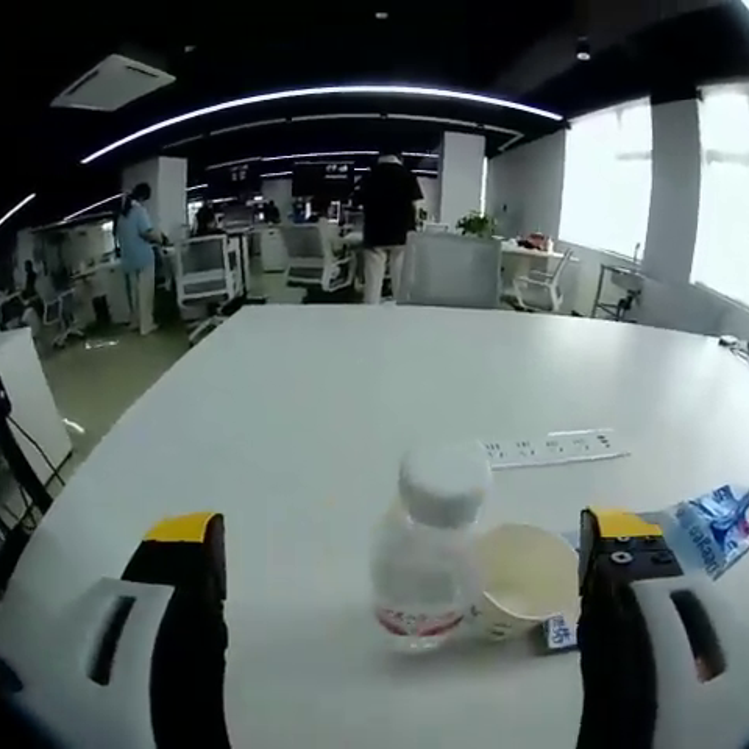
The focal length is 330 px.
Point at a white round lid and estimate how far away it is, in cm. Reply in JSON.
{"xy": [445, 479], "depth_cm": 10.1}
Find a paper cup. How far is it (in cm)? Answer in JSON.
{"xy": [528, 568], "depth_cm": 17.2}
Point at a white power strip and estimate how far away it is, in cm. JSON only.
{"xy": [556, 448], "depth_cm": 37.7}
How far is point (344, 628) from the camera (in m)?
0.184
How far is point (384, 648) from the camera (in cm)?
17.1
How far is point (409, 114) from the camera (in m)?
4.027
